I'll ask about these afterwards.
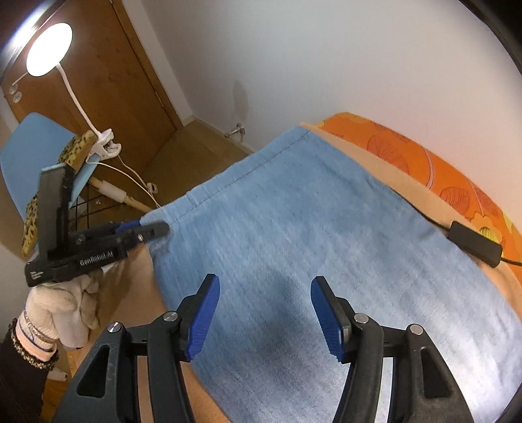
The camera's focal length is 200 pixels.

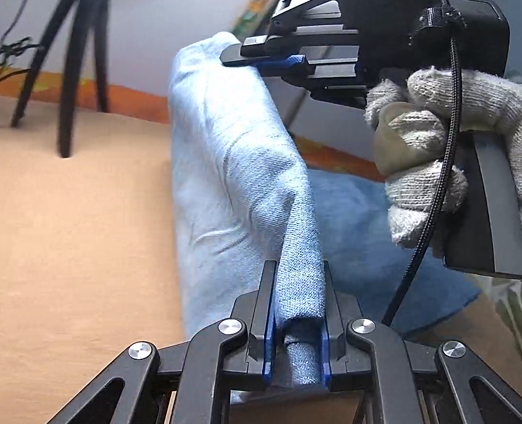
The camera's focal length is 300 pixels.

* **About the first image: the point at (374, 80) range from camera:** 204 millimetres
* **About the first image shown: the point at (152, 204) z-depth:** 808 millimetres
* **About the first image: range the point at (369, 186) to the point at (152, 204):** 868 millimetres
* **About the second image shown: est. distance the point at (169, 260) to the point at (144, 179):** 90 millimetres
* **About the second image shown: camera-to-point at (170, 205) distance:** 262 millimetres
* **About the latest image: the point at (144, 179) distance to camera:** 265 millimetres
